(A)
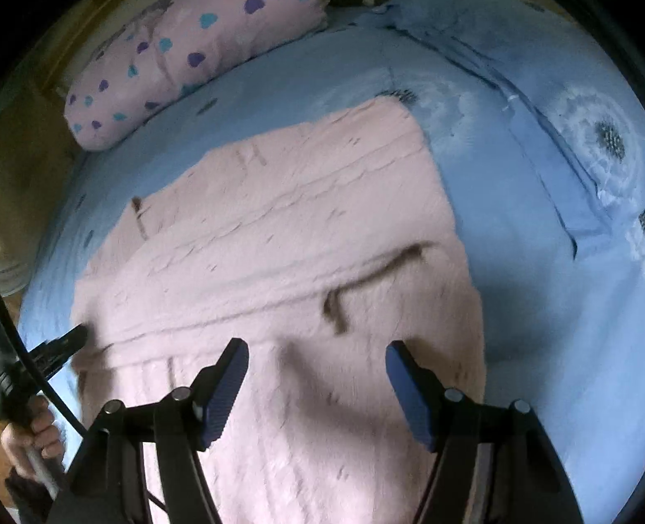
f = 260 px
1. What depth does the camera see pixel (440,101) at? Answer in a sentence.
It's 186 millimetres away.
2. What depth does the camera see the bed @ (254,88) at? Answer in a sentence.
That's 338 millimetres.
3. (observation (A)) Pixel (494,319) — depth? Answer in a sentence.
I'd say 111 millimetres.
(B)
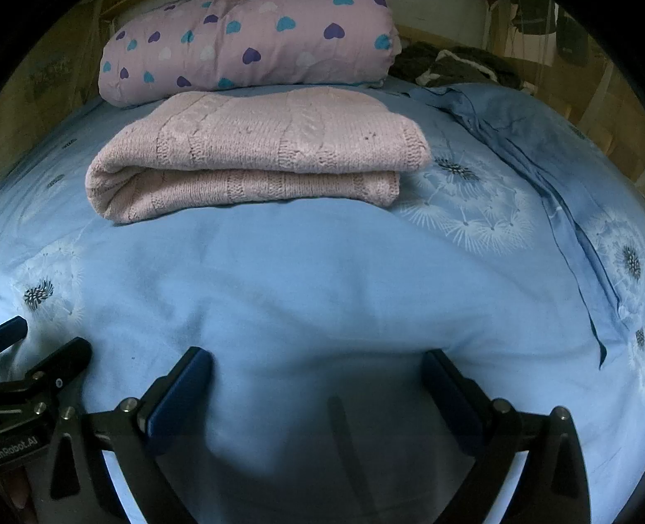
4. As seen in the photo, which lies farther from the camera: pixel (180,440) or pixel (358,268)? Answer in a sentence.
It's pixel (358,268).
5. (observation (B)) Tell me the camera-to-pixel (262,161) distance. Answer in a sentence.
It's 136 millimetres away.
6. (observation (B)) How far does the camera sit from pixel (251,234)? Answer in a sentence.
I'd say 146 millimetres.
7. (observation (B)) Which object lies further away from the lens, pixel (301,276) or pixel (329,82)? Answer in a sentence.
It's pixel (329,82).
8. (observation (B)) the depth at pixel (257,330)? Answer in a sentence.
It's roughly 107 millimetres from the lens.
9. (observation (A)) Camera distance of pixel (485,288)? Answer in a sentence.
I'd estimate 119 millimetres.
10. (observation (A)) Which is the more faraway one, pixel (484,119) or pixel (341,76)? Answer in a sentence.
That would be pixel (341,76).
